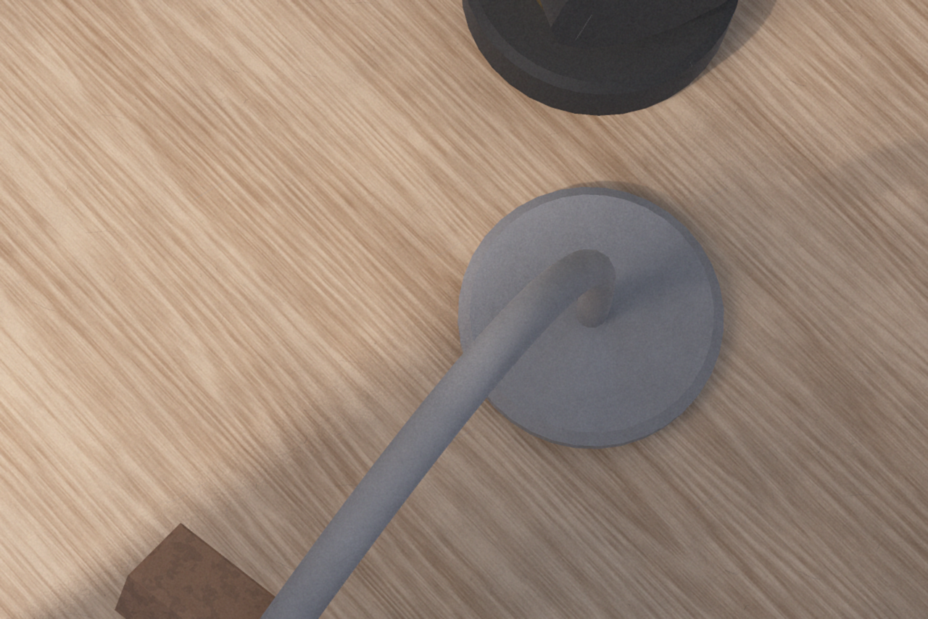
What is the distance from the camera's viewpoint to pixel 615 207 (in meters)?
0.759

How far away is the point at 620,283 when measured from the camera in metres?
0.752

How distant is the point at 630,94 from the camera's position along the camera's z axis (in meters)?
0.760

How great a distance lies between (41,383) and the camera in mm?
759

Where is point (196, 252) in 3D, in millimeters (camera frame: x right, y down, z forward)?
(-117, -25, 772)

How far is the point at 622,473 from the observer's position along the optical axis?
0.751 m

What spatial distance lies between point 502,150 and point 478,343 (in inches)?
10.61

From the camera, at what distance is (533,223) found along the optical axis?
0.758 m

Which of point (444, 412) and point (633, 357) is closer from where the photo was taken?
point (444, 412)

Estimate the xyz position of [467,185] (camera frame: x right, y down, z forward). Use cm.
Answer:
(0.2, -5.5, 78.0)

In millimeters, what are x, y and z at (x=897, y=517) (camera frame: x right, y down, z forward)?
(184, 88, 748)

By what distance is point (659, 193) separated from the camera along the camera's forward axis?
2.559 feet

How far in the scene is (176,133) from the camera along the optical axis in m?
0.785

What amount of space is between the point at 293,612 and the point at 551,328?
0.874ft

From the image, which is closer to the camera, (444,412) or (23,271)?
(444,412)

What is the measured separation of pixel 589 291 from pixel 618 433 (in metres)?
0.099

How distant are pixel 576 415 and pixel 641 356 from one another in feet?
0.125

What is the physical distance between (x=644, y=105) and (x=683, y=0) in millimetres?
85

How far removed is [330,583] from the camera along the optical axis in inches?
19.99

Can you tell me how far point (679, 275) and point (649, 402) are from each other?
0.057 metres

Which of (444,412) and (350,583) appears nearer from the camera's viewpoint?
(444,412)
